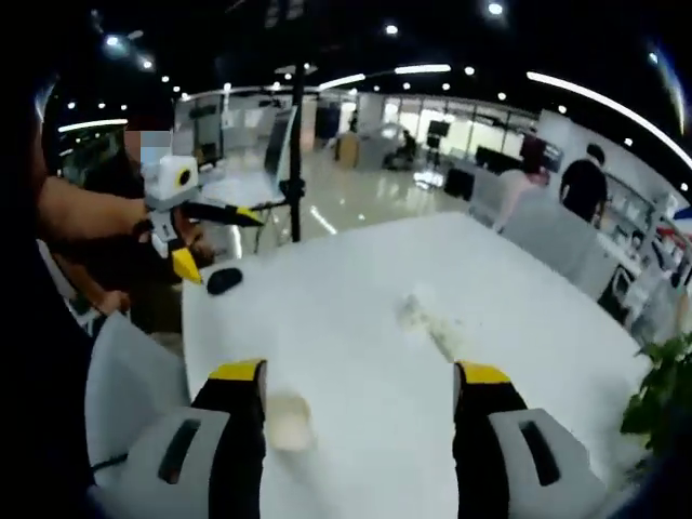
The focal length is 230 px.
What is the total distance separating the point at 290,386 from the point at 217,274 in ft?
1.090

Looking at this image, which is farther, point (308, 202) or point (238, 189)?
point (308, 202)

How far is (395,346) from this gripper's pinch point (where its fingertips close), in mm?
304

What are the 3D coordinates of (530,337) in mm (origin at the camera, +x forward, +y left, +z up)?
(426, -426, -185)

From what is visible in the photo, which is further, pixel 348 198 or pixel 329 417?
pixel 348 198

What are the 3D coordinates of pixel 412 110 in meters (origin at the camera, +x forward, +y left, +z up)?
(5.014, -1.456, 4.053)

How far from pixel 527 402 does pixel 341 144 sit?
565.5 cm

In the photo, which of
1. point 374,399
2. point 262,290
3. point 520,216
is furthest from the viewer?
point 520,216

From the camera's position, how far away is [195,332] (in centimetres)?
36.5

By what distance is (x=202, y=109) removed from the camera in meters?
3.959

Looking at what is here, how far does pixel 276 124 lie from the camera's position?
0.598 m

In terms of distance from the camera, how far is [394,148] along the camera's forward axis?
504.7 centimetres

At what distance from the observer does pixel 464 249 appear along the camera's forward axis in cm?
76.4

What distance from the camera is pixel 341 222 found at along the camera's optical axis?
2815 millimetres

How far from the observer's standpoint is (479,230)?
3.052 feet

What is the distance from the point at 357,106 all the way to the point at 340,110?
46.7 centimetres

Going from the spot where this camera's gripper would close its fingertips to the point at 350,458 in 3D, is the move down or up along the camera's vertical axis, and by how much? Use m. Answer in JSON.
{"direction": "down", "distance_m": 0.214}

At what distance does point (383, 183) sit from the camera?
4.418 meters

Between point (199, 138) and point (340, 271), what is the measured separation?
6609 mm

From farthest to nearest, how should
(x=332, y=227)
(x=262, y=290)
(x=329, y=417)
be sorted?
(x=332, y=227)
(x=262, y=290)
(x=329, y=417)

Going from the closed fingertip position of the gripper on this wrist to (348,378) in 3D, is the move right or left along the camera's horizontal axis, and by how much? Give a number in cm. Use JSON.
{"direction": "left", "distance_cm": 2.6}

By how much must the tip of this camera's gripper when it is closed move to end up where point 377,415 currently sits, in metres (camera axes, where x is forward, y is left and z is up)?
(0.164, -0.019, -0.176)

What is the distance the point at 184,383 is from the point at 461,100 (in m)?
6.412

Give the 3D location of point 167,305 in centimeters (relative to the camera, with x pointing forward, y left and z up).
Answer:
(63.1, 71.9, -16.1)

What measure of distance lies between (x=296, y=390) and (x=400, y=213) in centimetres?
310.5

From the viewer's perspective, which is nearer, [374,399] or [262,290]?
[374,399]

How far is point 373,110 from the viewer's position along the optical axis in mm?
5112
